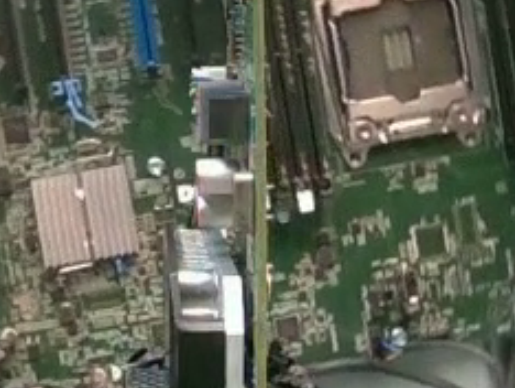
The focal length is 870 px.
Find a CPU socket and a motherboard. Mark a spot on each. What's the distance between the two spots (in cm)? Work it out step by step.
CPU socket: at (397, 34), depth ≈ 40.6 cm
Motherboard: at (441, 192), depth ≈ 41.0 cm
Gap across the image ≈ 7.8 cm
Depth gap = 41.0 - 40.6 = 0.4 cm
Straight-line distance = √(gap across the image² + depth gap²) = √(7.8² + 0.4²) = 7.8 cm
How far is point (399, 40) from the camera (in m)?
0.41
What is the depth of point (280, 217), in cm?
40.2
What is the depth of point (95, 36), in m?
0.40
